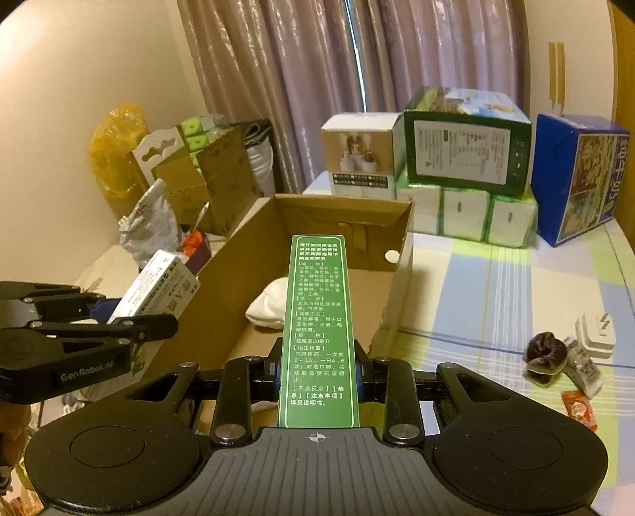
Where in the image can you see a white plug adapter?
[595,334]

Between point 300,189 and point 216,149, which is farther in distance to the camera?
point 300,189

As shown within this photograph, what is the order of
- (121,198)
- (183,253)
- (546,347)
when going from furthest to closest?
(121,198) > (183,253) > (546,347)

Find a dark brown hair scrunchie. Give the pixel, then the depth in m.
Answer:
(544, 357), 0.261 m

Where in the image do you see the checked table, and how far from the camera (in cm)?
[496,302], 37.6 cm

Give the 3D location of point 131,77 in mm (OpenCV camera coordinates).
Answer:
(-1056, -1124, 1171)

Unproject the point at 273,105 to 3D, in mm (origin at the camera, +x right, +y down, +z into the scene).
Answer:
(-233, -929, 1437)

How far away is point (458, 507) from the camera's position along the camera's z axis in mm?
34

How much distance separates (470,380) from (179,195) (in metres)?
1.266

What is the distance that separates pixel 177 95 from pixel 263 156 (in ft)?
2.682

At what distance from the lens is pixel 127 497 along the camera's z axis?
32 millimetres

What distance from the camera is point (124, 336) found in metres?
0.146

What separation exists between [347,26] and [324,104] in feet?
1.550

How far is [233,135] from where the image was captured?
1236mm

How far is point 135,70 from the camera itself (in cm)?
117.5

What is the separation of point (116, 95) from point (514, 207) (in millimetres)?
1822

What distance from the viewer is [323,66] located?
125.7 centimetres

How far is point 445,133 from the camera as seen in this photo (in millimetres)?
383

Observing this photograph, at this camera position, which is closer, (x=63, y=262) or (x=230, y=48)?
(x=63, y=262)

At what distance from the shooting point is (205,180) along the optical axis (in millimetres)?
1076
